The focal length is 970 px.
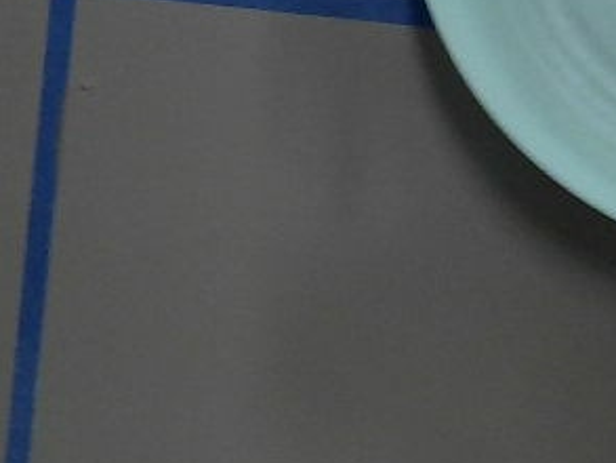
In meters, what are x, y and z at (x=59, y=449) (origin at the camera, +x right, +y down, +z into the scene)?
(-0.090, 0.079, 0.361)

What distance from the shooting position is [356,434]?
33.1 centimetres

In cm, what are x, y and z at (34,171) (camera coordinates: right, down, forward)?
(-9.8, -2.2, 35.7)

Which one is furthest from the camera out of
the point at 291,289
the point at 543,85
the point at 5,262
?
the point at 5,262

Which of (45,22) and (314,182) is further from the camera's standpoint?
(45,22)

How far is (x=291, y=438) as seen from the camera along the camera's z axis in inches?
13.28

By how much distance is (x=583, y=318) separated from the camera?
30.8 centimetres

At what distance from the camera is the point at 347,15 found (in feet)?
1.056

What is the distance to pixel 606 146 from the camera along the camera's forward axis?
28.5 cm

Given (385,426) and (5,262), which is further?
(5,262)

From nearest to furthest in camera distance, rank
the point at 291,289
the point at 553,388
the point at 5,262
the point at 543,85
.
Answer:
the point at 543,85, the point at 553,388, the point at 291,289, the point at 5,262

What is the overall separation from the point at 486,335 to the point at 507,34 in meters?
0.098

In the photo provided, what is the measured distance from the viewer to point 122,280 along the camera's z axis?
350 millimetres

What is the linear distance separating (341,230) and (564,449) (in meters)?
0.102

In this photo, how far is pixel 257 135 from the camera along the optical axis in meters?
0.334

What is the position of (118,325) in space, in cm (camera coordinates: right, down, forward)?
(-6.7, 3.3, 35.2)

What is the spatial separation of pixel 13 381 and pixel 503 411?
178mm

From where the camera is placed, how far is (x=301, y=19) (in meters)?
0.326

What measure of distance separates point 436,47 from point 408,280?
7.8 cm

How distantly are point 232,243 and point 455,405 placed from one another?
94 millimetres

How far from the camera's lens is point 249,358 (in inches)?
13.37

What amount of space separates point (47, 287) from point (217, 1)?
120 mm

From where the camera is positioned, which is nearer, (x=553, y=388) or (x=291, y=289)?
(x=553, y=388)
